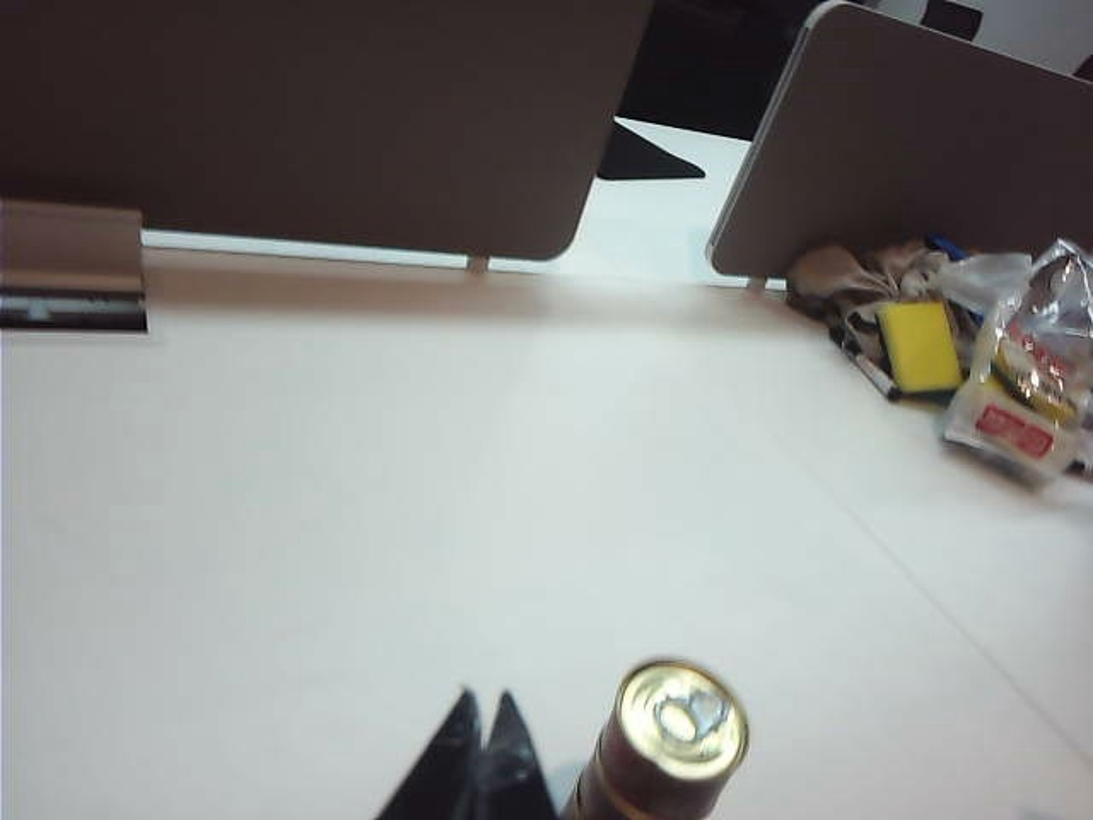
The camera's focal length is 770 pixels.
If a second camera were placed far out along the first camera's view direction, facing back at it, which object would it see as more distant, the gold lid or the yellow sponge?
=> the gold lid
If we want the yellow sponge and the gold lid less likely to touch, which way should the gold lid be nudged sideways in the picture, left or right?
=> left
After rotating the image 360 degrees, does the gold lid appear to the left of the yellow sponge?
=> yes
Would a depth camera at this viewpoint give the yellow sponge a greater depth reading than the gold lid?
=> yes
